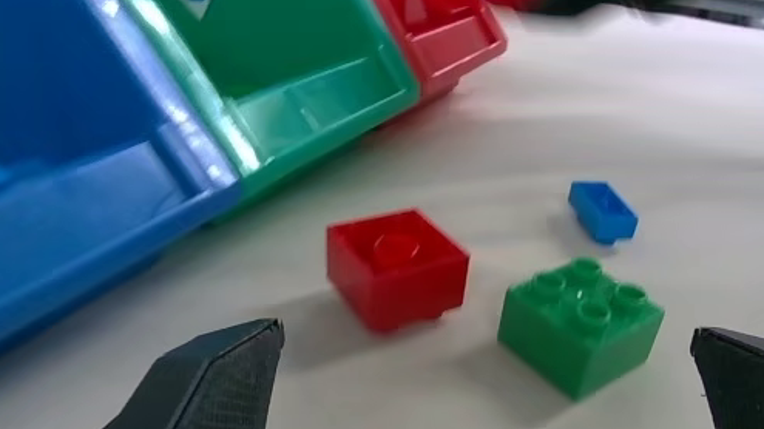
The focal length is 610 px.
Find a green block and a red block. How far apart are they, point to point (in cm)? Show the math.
Green block: at (582, 327), depth: about 16.1 cm
Red block: at (397, 269), depth: about 17.9 cm
Difference in the image plane: about 5.3 cm
Depth difference = 17.9 - 16.1 = 1.8 cm
Total distance = sqrt(difference in the image plane^2 + depth difference^2) = sqrt(5.3^2 + 1.8^2) = 5.6 cm
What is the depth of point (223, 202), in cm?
17.8
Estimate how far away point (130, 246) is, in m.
0.153
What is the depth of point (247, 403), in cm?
8.5
